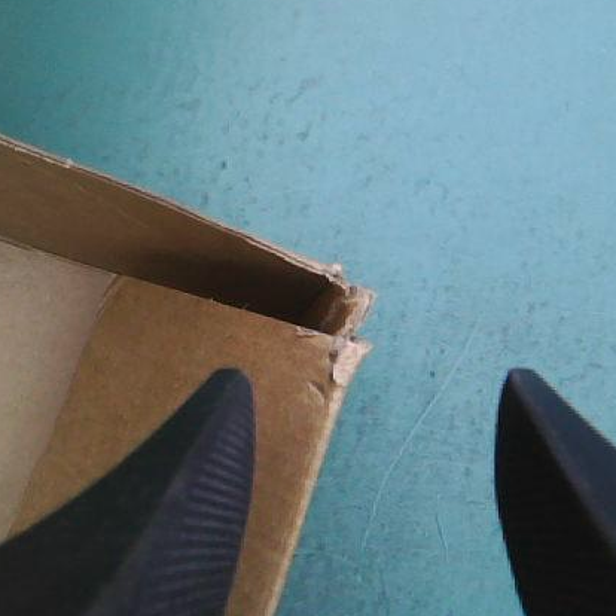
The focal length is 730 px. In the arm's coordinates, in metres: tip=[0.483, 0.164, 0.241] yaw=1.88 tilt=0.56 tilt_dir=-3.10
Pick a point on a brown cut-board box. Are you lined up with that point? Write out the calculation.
Brown cut-board box: at (66, 304)
Spot straight below the gripper: (336, 404)
Offset right in the image ≈ -0.083 m
Offset up in the image ≈ 0.027 m
Image right, in the arm's axes = (cos(yaw), sin(yaw)) = (cos(1.88), sin(1.88)) = (-0.304, 0.953)
Image up, in the arm's axes = (-sin(yaw), cos(yaw)) = (-0.953, -0.304)
Move = offset right × image right + offset up × image up = -0.083 × (-0.304, 0.953) + 0.027 × (-0.953, -0.304) = (0.000, -0.087) m
New position = tip + move = (0.483, 0.164) + (0.000, -0.087) = (0.483, 0.077) m
Length of the move = √(0.000² + (-0.087)²) = 0.087 m
Lined up (within 0.02 m)? 0.087 ≥ 0.02, so no
